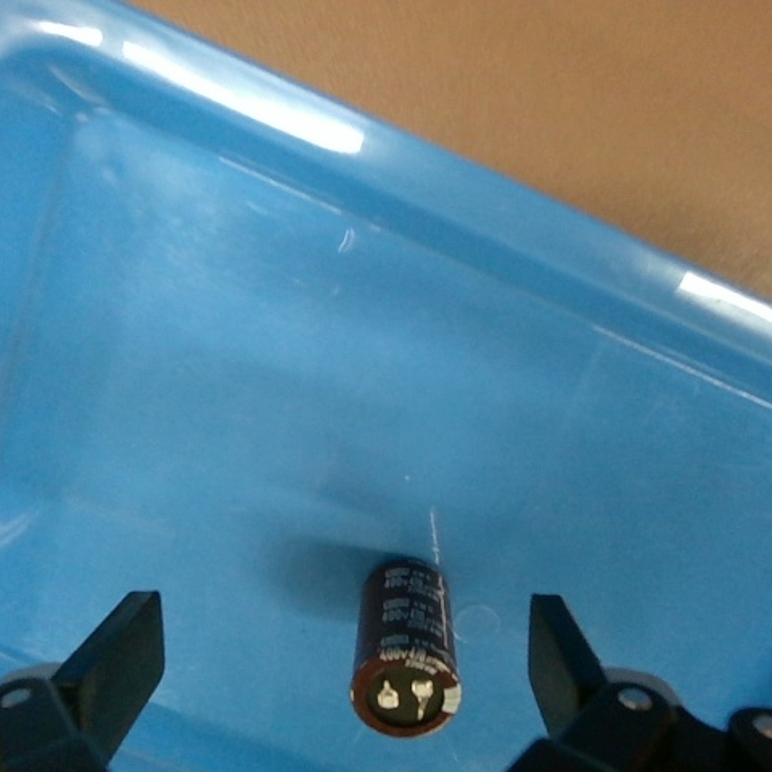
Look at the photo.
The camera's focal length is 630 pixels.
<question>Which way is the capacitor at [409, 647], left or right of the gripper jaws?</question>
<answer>right</answer>
